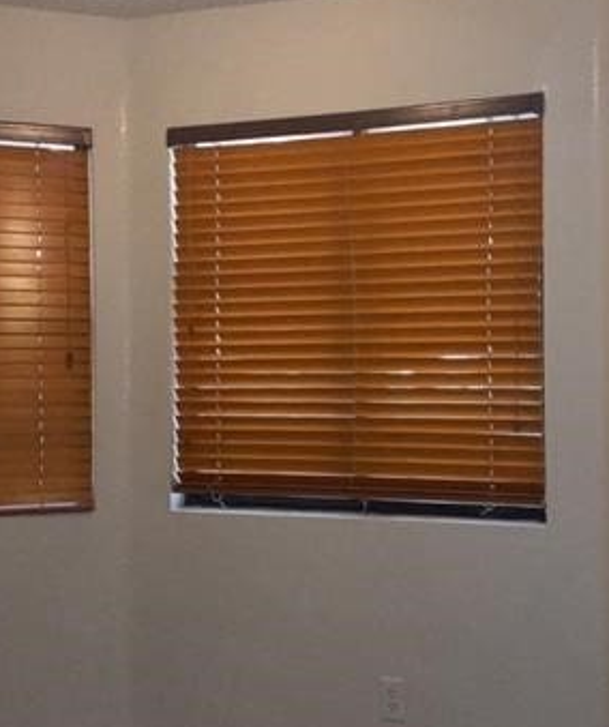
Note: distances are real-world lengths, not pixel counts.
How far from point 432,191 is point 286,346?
69 cm

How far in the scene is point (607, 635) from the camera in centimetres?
326

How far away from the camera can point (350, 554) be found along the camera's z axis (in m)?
3.61

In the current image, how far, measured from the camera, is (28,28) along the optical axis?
3.74m

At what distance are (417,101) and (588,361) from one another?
0.95 metres

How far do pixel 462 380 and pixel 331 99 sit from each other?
0.98m

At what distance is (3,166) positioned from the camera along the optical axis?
3.75 meters

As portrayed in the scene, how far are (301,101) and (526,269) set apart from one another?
91 cm

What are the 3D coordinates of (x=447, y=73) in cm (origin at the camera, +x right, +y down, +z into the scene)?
(43, -88, 339)

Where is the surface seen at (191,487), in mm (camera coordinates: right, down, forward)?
(-368, 406, 3845)

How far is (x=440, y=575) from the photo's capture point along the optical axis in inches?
137

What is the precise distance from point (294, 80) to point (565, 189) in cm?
96

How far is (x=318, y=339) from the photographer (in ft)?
11.9

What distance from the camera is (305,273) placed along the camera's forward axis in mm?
3635

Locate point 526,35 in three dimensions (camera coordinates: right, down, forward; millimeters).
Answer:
(654, -968, 3278)

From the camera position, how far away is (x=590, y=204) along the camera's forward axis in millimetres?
3215

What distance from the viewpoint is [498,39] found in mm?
3319

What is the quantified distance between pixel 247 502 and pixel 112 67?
5.00ft
